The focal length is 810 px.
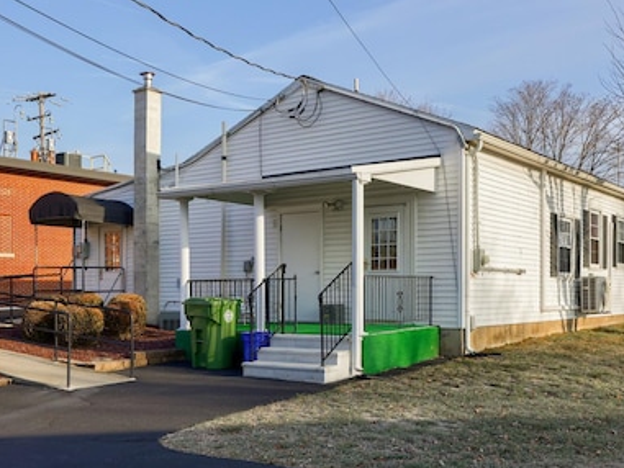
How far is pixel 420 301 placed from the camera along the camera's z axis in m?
14.1

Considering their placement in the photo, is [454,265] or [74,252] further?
[74,252]

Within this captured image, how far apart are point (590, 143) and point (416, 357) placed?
33.6 metres

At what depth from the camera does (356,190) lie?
1181 centimetres

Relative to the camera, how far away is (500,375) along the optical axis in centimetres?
1150

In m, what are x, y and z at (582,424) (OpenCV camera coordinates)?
(2.69, 1.90, 8.31)

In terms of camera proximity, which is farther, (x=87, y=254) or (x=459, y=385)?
(x=87, y=254)

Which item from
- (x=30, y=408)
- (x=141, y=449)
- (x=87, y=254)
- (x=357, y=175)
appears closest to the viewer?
(x=141, y=449)

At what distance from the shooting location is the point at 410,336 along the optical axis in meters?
12.9

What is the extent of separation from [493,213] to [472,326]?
87.3 inches

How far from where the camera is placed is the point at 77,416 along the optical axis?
30.1 ft

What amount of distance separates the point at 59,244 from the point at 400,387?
57.6 ft

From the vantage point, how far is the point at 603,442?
7576 millimetres

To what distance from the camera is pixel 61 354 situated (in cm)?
1355

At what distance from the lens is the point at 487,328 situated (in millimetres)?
14456

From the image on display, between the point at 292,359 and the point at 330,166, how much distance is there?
15.7 feet

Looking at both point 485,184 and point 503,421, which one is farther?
point 485,184

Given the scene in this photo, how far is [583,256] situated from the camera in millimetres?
19397

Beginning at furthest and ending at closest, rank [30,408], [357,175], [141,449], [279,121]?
1. [279,121]
2. [357,175]
3. [30,408]
4. [141,449]

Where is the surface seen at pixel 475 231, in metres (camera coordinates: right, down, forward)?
(2.79, -0.05, 13.95)

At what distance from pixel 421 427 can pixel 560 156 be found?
126 ft

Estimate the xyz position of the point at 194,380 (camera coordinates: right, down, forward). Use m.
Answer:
(-1.70, 2.11, 11.69)

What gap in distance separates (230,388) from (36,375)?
294 centimetres
